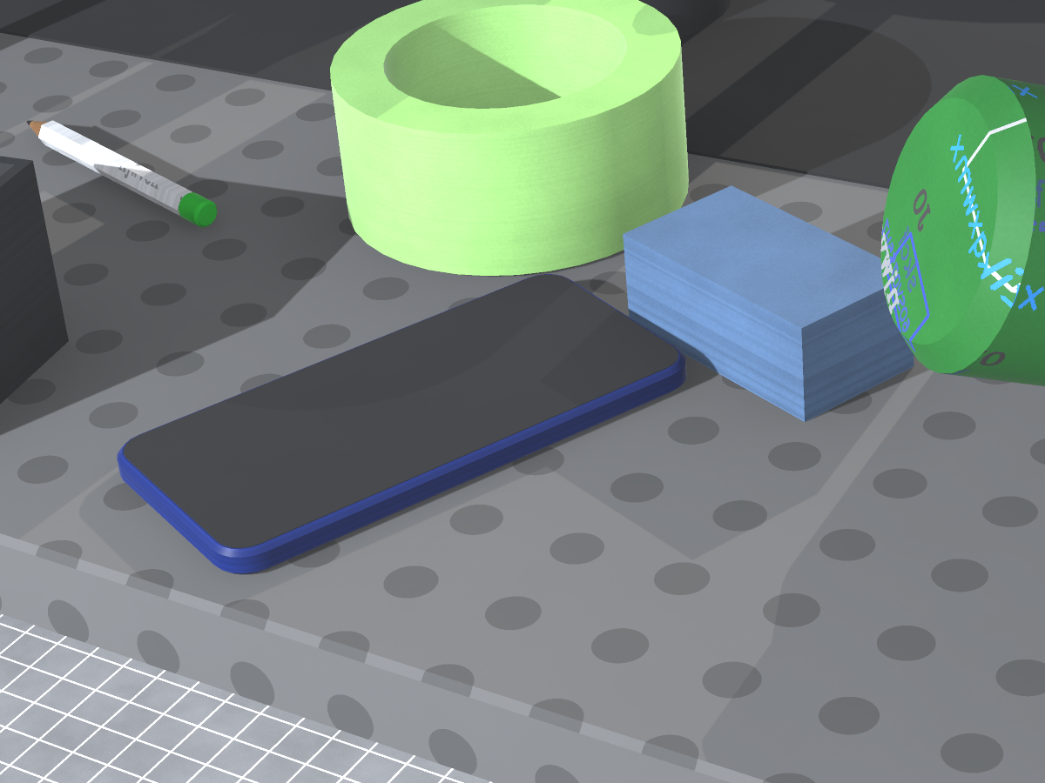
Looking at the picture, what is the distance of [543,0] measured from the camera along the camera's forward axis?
88.2 cm

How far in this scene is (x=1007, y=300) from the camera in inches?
23.53

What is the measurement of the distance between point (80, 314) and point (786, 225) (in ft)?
0.714

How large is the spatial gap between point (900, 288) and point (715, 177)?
242 millimetres

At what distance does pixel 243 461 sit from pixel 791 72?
0.941 ft

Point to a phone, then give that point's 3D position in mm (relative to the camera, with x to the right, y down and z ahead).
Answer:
(396, 421), at (-34, 8, 748)

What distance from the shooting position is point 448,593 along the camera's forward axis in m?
0.692

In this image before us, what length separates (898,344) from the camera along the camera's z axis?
2.487ft

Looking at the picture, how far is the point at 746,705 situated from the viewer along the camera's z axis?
643 millimetres

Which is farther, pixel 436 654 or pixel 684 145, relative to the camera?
pixel 684 145

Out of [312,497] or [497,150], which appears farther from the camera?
[497,150]

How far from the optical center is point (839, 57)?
3.081 feet

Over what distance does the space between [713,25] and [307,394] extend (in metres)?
0.276

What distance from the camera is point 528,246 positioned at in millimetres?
823

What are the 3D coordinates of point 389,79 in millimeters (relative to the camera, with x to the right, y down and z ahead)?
(-42, -98, 861)

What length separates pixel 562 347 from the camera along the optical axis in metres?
0.775

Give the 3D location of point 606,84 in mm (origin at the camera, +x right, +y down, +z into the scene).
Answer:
(25, -93, 824)

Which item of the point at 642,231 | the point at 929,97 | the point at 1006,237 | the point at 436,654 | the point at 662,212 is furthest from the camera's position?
the point at 929,97
